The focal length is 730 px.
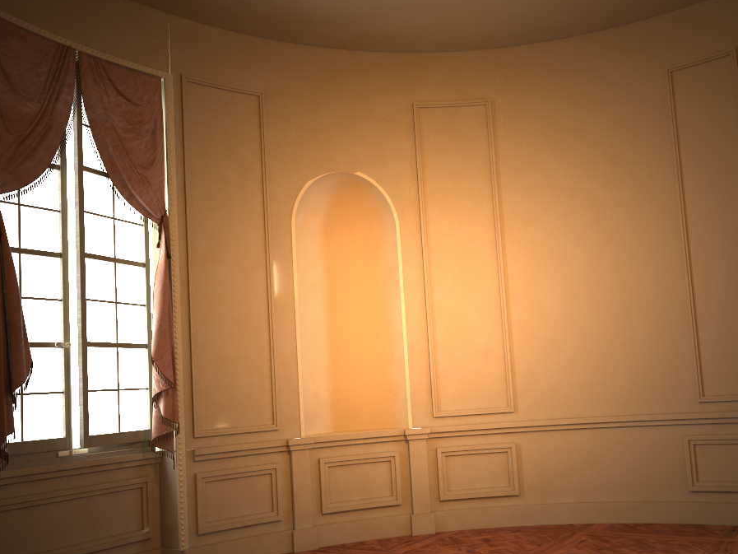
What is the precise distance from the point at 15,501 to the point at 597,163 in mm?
5122

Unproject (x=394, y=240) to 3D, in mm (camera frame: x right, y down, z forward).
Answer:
(230, -320, 6523)

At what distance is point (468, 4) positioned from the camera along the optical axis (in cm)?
596

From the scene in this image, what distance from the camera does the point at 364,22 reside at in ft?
20.3

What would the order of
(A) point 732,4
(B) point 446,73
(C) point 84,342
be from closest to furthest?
(C) point 84,342, (A) point 732,4, (B) point 446,73

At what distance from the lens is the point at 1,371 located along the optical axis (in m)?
4.44

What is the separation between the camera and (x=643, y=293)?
6016 mm

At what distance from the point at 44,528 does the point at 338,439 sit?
2.22 meters

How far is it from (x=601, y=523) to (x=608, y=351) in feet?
4.74

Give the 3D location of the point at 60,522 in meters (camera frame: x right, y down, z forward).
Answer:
(-2.04, 1.63, 4.92)

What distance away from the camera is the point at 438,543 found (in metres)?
5.62

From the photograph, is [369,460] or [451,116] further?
[451,116]

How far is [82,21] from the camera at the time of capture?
5418 mm

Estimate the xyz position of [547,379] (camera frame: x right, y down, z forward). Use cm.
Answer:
(155, 89, 621)

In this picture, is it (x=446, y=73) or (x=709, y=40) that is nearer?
(x=709, y=40)

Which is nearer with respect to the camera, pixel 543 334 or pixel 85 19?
pixel 85 19

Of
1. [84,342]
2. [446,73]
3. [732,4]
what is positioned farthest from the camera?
[446,73]

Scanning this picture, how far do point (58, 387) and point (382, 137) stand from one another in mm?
3354

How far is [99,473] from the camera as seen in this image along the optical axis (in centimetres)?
519

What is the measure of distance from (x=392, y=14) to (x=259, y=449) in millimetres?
3655

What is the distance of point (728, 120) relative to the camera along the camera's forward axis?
5.77 meters

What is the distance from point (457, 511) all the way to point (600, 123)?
141 inches

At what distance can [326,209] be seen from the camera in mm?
6750
